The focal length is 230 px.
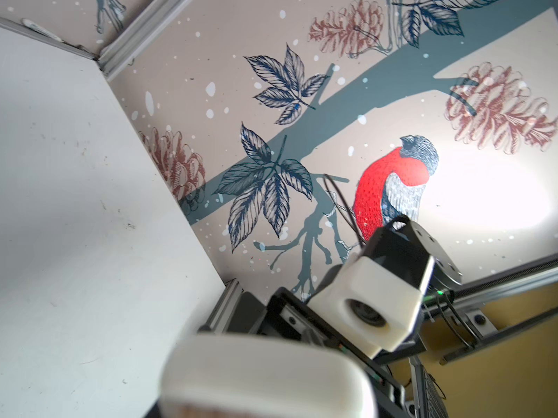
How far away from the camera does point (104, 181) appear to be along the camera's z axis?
1.543ft

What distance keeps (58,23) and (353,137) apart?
771 mm

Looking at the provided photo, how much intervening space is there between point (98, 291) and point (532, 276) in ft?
3.103

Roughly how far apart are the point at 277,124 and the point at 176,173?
0.348 m

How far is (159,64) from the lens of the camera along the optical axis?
64.8 cm

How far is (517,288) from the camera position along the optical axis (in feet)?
2.092

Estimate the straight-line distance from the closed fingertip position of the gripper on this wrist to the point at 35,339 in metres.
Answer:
0.374

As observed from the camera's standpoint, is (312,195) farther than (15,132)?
Yes

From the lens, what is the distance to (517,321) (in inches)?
26.79

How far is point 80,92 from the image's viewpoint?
1.665 ft

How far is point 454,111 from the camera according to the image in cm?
58.7

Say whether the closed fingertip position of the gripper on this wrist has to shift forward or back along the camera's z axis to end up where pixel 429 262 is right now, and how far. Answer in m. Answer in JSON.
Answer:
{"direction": "forward", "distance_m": 0.029}

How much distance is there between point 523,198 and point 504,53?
313mm

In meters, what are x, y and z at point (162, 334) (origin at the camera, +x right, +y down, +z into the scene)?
(-0.233, 0.232, 0.451)

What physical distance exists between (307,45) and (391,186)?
1.320 feet

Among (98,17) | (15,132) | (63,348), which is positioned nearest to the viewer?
(63,348)

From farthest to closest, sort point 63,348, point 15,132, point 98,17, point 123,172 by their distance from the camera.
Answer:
point 98,17, point 123,172, point 15,132, point 63,348

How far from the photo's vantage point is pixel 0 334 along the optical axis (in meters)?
0.252

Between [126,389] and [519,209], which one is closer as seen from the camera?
[126,389]

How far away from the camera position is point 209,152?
692 millimetres

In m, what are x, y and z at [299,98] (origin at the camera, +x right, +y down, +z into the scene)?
(0.052, -0.275, 0.622)

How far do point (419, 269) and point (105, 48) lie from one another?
894mm

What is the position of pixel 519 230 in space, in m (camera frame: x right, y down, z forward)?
(0.587, 0.048, 0.634)

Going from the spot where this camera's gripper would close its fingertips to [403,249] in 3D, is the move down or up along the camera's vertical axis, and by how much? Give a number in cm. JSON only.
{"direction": "up", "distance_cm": 2.9}

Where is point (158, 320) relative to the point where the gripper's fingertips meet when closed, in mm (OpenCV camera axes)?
(-233, 160, 358)

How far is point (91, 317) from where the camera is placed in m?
0.348
